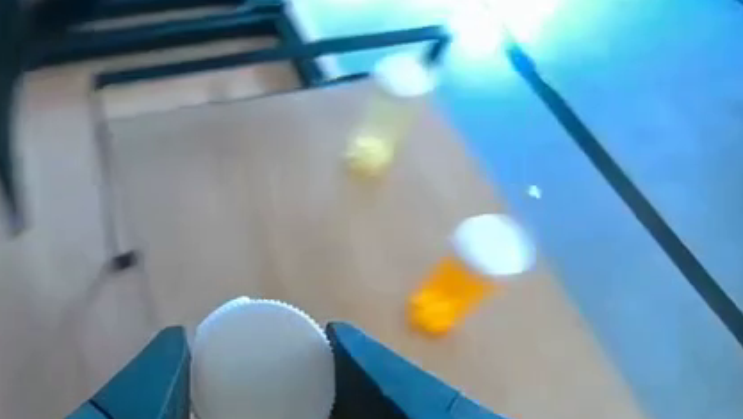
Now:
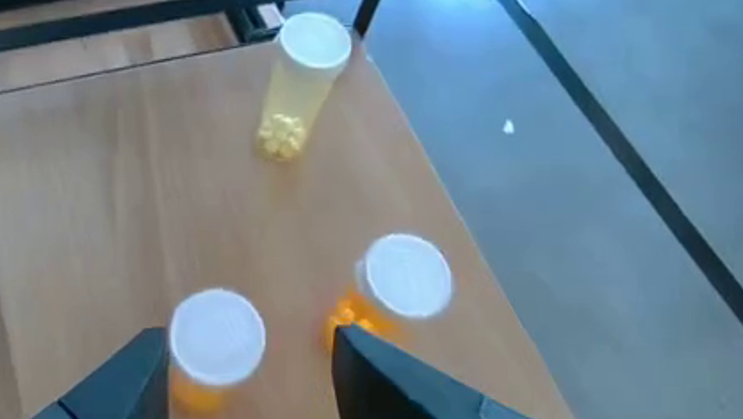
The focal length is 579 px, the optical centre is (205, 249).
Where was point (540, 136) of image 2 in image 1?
[567, 203]
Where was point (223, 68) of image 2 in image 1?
[316, 102]
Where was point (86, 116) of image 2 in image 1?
[207, 136]
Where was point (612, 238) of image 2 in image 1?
[641, 304]
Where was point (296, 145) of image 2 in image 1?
[381, 162]
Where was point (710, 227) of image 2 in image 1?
[742, 297]
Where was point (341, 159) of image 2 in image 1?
[415, 178]
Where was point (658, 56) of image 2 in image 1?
[680, 131]
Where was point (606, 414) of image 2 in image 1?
out of view
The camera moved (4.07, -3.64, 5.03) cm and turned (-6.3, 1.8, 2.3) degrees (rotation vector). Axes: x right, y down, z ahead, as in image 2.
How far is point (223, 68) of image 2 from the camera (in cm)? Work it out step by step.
Same point in image 1: (316, 102)
Lens distortion: small
With the camera's turn undone = (316, 102) rotated by (6.3, -1.8, -2.3) degrees = (293, 29)
Disparity in x = 293 - 223 = 70 px
Pixels from centre = 293 - 205 = 88 px
Depth = (focal length * move right - pixels from centre * move ahead) / disparity = (579 * 4.07 - 88 * 5.03) / 70 = (2356.53 - 442.64) / 70 = 1913.89 / 70 = 27.3 cm
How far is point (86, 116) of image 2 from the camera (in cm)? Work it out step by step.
Same point in image 1: (207, 136)
Lens distortion: small
With the camera's turn undone = (207, 136) rotated by (6.3, -1.8, -2.3) degrees = (183, 68)
Disparity in x = 183 - 86 = 97 px
Pixels from centre = 183 - 205 = -22 px
Depth = (focal length * move right - pixels from centre * move ahead) / disparity = (579 * 4.07 - (-22) * 5.03) / 97 = (2356.53 - (-110.66)) / 97 = 2467.19 / 97 = 25.4 cm
